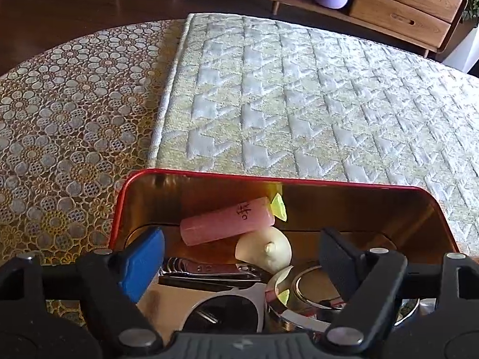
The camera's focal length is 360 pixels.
- depth to the wooden sideboard: 138 centimeters
- the pink cylinder length estimate: 5 centimeters
